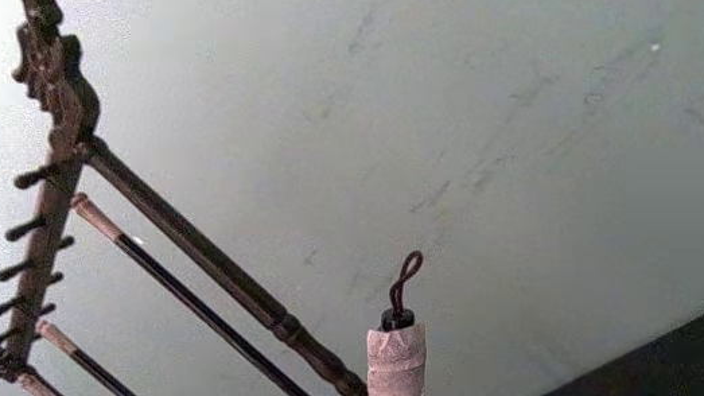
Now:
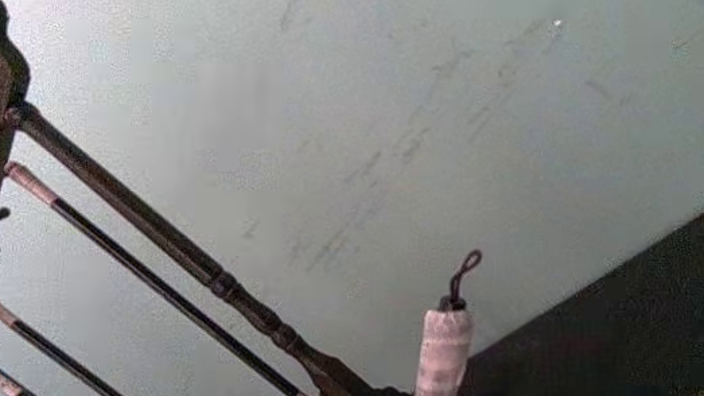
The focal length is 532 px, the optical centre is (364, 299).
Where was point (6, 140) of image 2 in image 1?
[73, 174]
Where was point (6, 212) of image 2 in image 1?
[70, 240]
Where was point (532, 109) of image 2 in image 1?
[620, 140]
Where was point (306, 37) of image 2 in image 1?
[376, 62]
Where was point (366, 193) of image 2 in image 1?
[433, 223]
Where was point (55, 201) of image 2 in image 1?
[119, 237]
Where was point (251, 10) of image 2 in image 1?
[320, 35]
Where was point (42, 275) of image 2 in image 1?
[102, 293]
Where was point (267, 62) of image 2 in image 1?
[334, 88]
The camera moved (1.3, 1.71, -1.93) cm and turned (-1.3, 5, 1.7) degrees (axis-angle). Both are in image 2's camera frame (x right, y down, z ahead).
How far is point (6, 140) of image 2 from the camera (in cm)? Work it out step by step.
In image 1: (73, 174)
Lens distortion: small
With the camera's turn undone = (73, 174) rotated by (1.3, -5, -1.7) degrees = (4, 164)
Disparity in y = 164 − 140 = 24 px
Pixels from centre = 164 − 299 = -135 px
Depth = (focal length × move down − pixels from centre × move ahead) / disparity = (532 × 1.71 − (-135) × (-1.93)) / 24 = (909.72 − 260.55) / 24 = 649.17 / 24 = 27.0 cm
